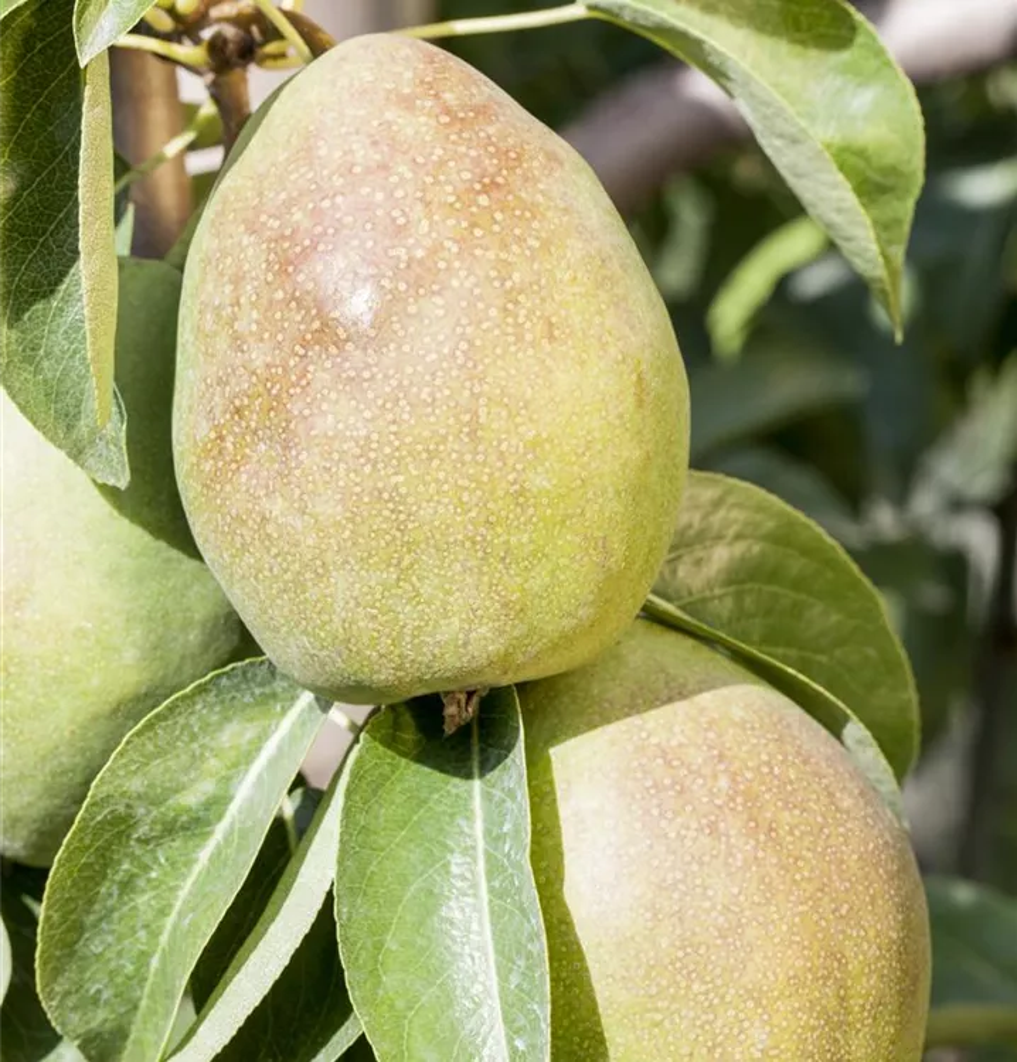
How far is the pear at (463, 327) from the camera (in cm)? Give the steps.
Edge pixels: (388, 33), (388, 704)
True span ~ 9.3 cm
Span in the image = 704 - 33 = 671 px
Focal length ~ 3290 px
Depth = focal length * true span / span in the image = 3290 * 9.3 / 671 = 45.6 cm
